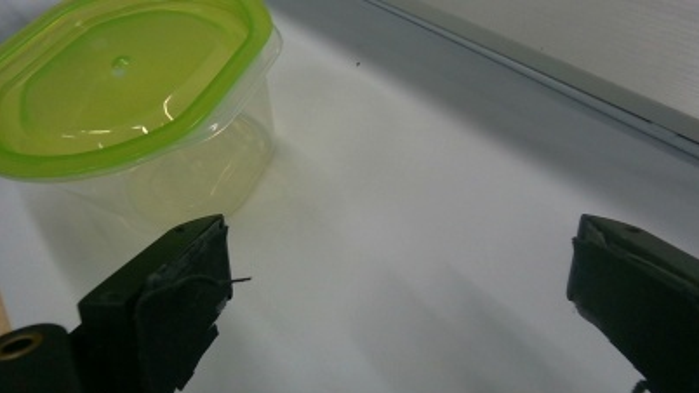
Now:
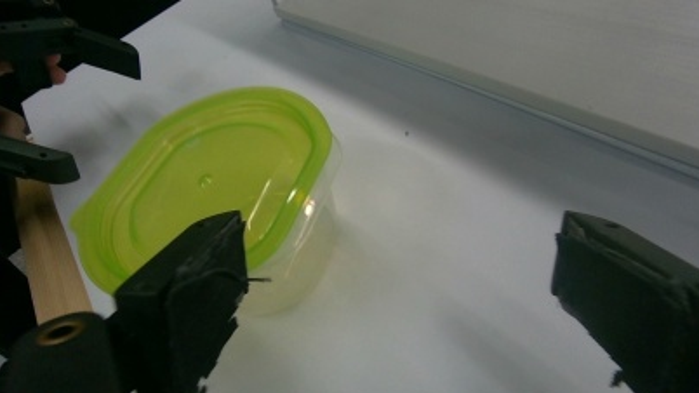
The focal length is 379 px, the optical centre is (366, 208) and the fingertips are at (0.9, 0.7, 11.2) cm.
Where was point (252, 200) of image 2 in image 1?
[174, 85]
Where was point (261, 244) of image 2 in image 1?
[173, 124]
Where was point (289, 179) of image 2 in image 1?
[219, 68]
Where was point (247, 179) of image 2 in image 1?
[172, 65]
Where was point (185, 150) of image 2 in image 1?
[102, 32]
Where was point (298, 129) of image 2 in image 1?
[235, 21]
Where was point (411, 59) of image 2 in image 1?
out of view
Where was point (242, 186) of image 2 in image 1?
[165, 71]
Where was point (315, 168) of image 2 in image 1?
[249, 55]
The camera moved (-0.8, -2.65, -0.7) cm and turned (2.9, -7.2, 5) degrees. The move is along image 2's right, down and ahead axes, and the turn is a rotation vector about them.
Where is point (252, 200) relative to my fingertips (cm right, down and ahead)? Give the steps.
Same point in image 1: (174, 85)
Lens distortion: small
Corrected for the turn = (174, 85) rotated by (-2.9, 7.2, -5) degrees = (224, 126)
Shift in y = 126 − 200 = -74 px
Pixels from centre = 126 − 208 = -82 px
Depth = (focal length × move down − pixels from centre × move ahead) / shift = (379 × (-2.65) − (-82) × (-0.7)) / (-74) = (-1004.35 − 57.4) / (-74) = -1061.75 / (-74) = 14.3 cm
Right of the camera = (x − centre x) × depth / focal length = (252 − 366) × 14.3 / 379 = -4.3 cm
Down from the camera = (y − centre y) × depth / focal length = (200 − 208) × 14.3 / 379 = -0.3 cm
Offset = (right, down, depth) − fingertips = (-4.3, -0.3, 14.3) − (0.9, 0.7, 11.2) = (-5.2, -1.0, 3.1) cm
Would closing now pinch that exact spot? no
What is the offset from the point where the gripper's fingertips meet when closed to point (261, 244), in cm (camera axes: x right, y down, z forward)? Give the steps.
Same point in image 1: (173, 124)
Lens distortion: small
Corrected for the turn = (173, 124) rotated by (-2.9, 7.2, -5) degrees = (226, 162)
Shift in y = 162 − 244 = -82 px
Pixels from centre = 162 − 208 = -46 px
Depth = (focal length × move down − pixels from centre × move ahead) / shift = (379 × (-2.65) − (-46) × (-0.7)) / (-82) = (-1004.35 − 32.2) / (-82) = -1036.55 / (-82) = 12.6 cm
Right of the camera = (x − centre x) × depth / focal length = (261 − 366) × 12.6 / 379 = -3.5 cm
Down from the camera = (y − centre y) × depth / focal length = (244 − 208) × 12.6 / 379 = 1.2 cm
Offset = (right, down, depth) − fingertips = (-3.5, 1.2, 12.6) − (0.9, 0.7, 11.2) = (-4.4, 0.5, 1.4) cm
Would closing now pinch that exact spot? maybe
